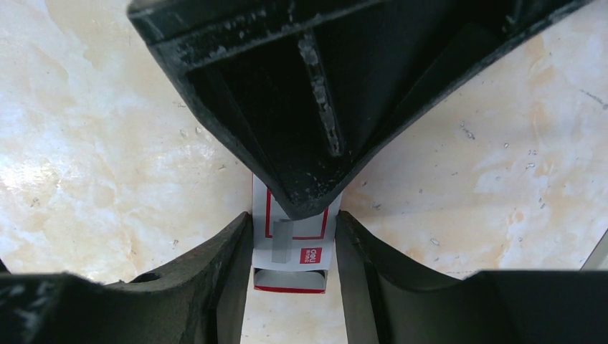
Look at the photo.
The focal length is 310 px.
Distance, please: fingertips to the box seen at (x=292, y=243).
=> About 1.3 centimeters.
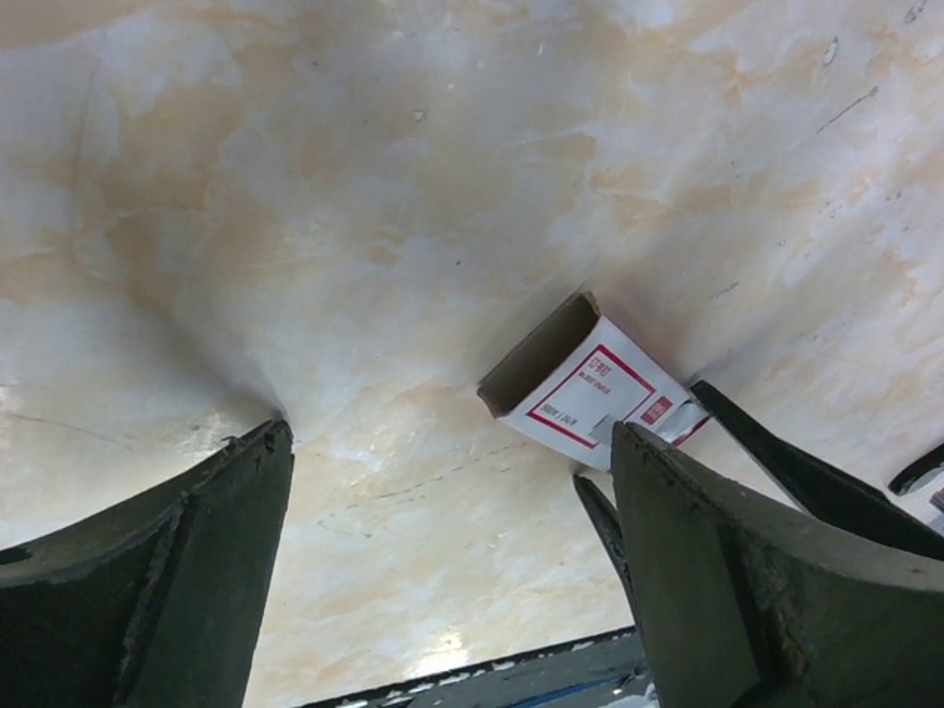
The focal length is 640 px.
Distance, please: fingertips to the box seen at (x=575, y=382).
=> About 4.1 centimeters.
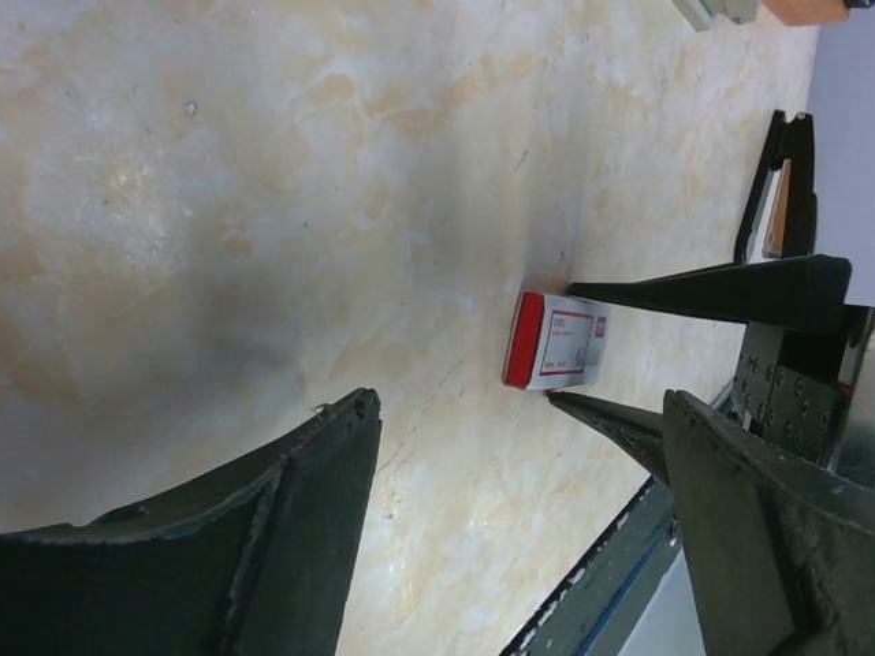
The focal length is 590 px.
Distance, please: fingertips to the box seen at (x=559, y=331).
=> About 9.5 centimeters.
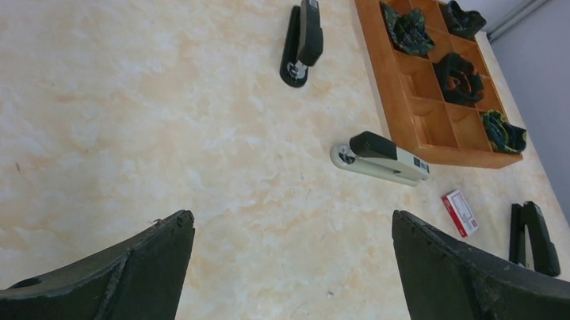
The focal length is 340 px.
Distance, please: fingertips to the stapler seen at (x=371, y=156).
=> About 31.4 centimeters.
